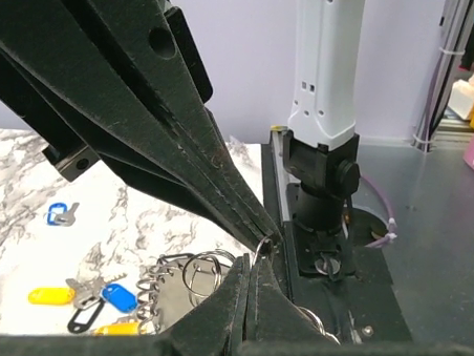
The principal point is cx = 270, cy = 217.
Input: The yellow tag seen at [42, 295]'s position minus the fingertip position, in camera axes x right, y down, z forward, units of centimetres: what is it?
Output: (-23.4, 6.4, 28.1)
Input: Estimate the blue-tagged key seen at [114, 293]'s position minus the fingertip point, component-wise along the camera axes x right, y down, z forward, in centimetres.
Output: (-16.1, 6.3, 29.1)
